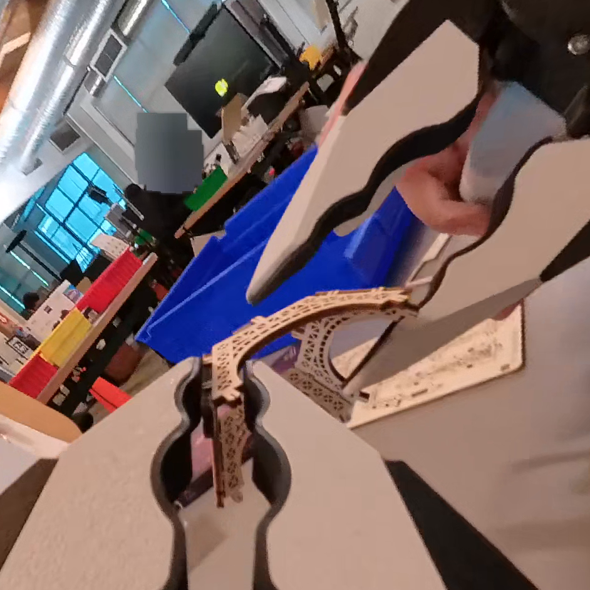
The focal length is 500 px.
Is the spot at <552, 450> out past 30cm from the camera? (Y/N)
N
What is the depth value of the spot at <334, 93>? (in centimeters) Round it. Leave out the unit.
460
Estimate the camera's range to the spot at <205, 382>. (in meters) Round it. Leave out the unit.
0.13
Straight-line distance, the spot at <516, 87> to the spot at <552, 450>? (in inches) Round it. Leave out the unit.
5
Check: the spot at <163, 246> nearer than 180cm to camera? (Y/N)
N
